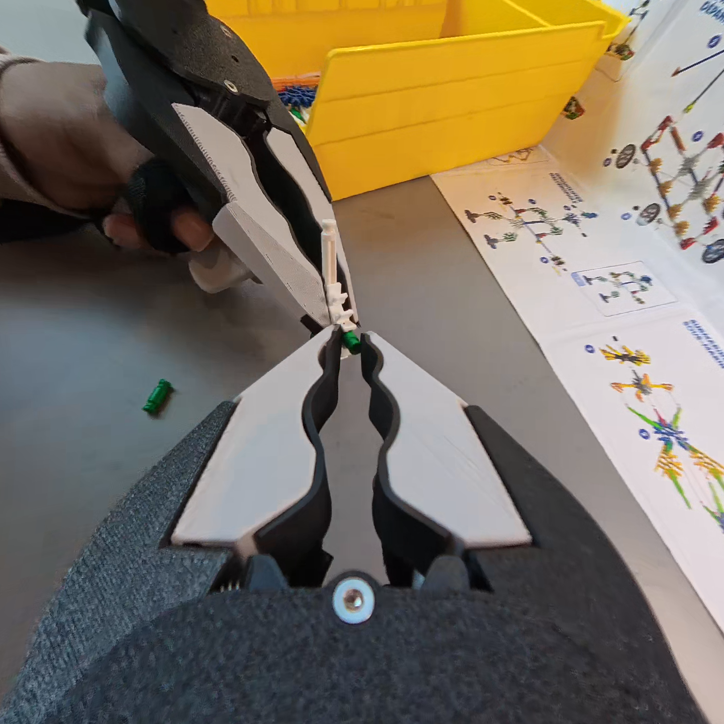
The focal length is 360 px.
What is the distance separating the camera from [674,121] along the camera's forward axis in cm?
29.1

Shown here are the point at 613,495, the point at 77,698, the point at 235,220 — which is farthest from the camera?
the point at 613,495

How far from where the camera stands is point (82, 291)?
0.694ft

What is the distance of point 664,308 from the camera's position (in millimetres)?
282

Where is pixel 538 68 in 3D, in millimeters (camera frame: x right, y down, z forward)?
(135, -228, 288)

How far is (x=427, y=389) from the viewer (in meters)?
0.102

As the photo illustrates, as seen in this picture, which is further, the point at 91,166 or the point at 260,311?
the point at 260,311

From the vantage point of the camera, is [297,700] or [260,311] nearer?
[297,700]

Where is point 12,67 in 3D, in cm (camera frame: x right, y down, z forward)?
(-15.3, -12.8, 15.5)

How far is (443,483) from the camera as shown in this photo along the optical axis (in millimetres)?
74

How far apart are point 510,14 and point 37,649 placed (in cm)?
52.7

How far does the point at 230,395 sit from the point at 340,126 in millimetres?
183

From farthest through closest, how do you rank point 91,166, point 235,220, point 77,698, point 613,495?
point 613,495 > point 91,166 > point 235,220 > point 77,698

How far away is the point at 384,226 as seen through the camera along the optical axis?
285mm

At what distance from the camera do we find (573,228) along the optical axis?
32.0 centimetres

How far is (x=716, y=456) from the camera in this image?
222 mm

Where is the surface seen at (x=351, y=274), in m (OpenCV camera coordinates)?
(-0.008, -0.062, 0.253)

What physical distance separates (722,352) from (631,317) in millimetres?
65

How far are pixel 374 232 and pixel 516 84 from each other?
162mm

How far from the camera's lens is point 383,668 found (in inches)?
1.75

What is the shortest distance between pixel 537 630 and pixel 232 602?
0.139ft

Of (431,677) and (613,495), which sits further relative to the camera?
(613,495)

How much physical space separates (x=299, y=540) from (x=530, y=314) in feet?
0.790
